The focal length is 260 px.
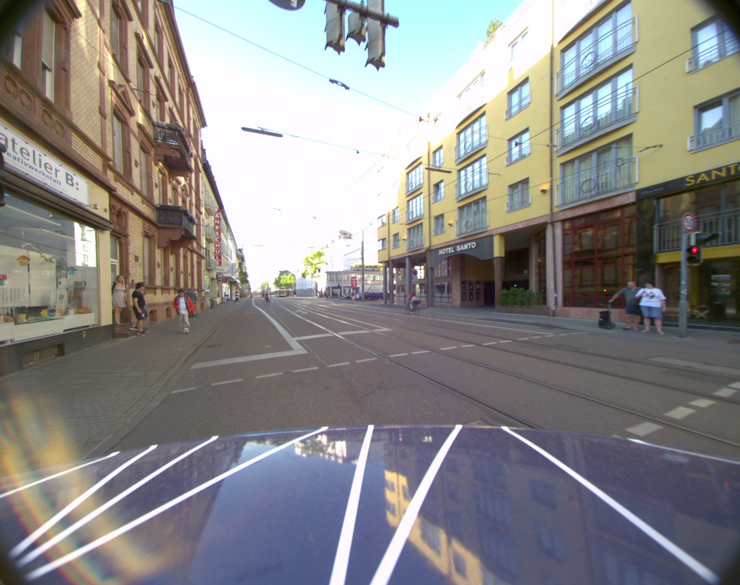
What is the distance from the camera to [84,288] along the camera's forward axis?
22.8 feet

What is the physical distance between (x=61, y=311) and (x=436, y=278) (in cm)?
2429

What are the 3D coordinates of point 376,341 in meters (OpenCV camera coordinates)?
(0.17, 1.52, 8.59)

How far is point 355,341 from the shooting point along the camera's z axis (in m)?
8.67

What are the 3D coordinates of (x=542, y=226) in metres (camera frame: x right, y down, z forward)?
(9.51, -3.81, 14.49)

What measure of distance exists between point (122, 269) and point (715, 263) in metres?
21.1

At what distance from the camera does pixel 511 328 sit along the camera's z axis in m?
11.2

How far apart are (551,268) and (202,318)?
20.3 m

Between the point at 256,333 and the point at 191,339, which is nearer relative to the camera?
the point at 191,339

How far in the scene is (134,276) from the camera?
9.88 m

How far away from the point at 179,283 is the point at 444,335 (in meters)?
15.8

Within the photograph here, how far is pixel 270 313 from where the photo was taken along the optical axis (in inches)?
820

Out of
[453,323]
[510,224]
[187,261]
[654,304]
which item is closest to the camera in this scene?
[654,304]

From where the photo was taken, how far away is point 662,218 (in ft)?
32.5

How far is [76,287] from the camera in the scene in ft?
22.2

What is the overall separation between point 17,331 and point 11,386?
1.20 meters

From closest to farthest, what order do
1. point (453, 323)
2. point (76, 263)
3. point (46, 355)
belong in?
point (46, 355) → point (76, 263) → point (453, 323)

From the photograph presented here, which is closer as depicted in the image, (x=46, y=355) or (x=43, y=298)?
(x=46, y=355)

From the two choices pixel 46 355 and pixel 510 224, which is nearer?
pixel 46 355

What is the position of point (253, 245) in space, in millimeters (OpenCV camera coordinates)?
(-16701, -7098, 36965)

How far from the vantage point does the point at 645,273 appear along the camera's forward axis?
391 inches

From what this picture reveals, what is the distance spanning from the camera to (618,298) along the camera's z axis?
9.77 meters

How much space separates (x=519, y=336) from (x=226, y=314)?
19.3 metres
